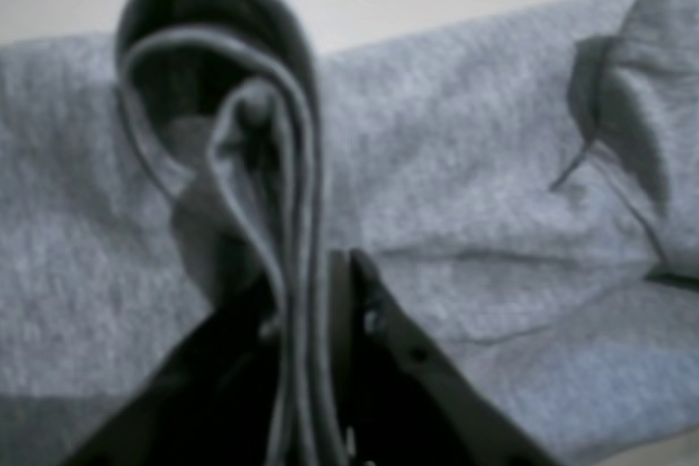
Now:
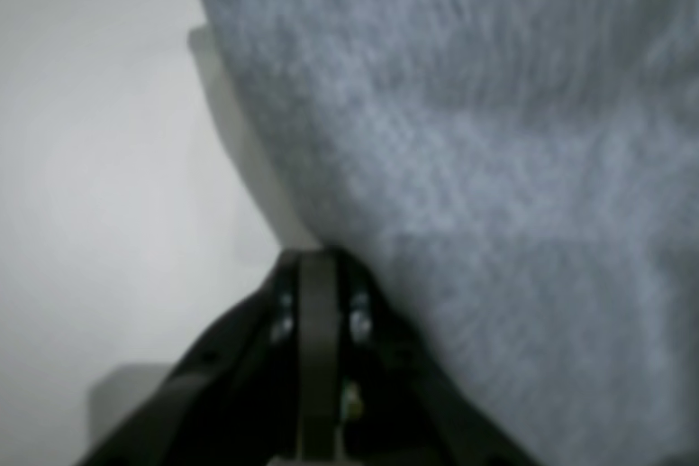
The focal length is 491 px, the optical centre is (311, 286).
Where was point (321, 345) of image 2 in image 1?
moved
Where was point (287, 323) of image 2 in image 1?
on the gripper
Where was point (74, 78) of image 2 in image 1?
out of view
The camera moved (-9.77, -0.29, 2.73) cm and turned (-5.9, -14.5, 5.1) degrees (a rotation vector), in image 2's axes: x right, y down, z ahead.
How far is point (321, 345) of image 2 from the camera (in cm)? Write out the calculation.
In image 1: it moved, so can't triangulate
Depth by eye ~ 9.4 cm
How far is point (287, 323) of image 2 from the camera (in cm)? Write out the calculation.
In image 1: it moves with the camera, so can't triangulate
Depth by eye ~ 9.6 cm
